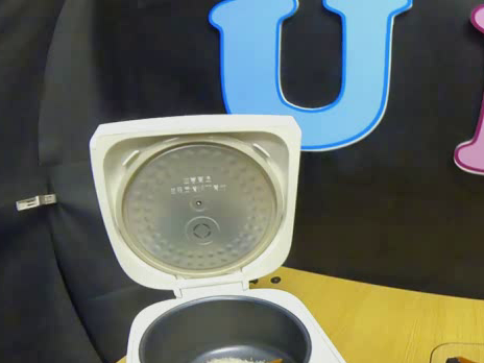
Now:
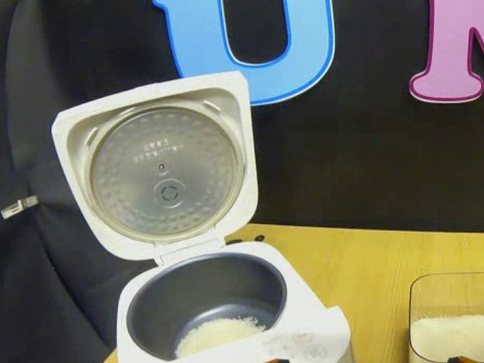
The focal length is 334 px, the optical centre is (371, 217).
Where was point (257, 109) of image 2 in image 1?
[302, 156]
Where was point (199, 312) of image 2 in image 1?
[211, 348]
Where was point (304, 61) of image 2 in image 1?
[354, 112]
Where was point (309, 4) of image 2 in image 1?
[368, 53]
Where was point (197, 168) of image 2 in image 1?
[235, 210]
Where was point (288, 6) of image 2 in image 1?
[347, 51]
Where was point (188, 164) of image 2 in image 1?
[226, 205]
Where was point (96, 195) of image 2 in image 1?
[125, 218]
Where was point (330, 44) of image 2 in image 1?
[383, 98]
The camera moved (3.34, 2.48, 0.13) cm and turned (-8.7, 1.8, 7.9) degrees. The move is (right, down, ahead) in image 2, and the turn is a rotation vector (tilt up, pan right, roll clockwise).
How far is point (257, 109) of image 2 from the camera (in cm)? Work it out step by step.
Same point in image 1: (302, 156)
Lens distortion: too large to triangulate
Depth by eye ≈ 51.4 cm
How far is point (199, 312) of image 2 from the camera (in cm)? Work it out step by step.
Same point in image 1: (211, 348)
Lens distortion: too large to triangulate
Depth by eye ≈ 41.7 cm
